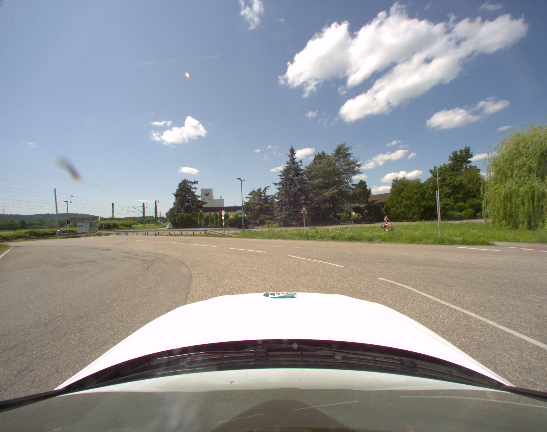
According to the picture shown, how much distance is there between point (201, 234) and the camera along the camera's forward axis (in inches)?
946

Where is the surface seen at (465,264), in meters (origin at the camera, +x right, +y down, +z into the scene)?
(5.95, 1.55, 6.47)

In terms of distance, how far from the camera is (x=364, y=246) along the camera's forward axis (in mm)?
11525

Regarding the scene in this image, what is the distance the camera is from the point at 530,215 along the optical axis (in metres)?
17.4

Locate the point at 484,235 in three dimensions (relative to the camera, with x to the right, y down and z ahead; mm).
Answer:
(13699, 1338, 13544)

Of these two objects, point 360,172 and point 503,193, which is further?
point 360,172

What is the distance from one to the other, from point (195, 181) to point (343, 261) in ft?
134

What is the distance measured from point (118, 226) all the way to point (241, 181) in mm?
38955

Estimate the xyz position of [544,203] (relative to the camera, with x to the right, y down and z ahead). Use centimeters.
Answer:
(2122, -89, 1626)

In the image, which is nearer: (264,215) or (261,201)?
(264,215)

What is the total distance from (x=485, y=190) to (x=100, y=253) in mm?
32666

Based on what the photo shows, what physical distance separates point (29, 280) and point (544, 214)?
3047cm

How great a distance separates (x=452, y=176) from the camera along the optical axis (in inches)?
1736

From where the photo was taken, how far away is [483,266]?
6.21 m

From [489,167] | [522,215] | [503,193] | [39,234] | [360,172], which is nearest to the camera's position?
[522,215]

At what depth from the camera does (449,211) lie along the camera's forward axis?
40903 millimetres

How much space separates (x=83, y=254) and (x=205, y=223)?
2499 cm

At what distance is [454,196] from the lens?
43.0m

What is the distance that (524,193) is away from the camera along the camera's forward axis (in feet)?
55.0

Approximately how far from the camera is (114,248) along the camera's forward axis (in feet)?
45.9

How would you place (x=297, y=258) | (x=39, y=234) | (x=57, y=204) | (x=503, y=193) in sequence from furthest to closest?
(x=39, y=234), (x=57, y=204), (x=503, y=193), (x=297, y=258)

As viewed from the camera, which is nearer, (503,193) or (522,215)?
(522,215)

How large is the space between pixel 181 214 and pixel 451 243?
122 feet
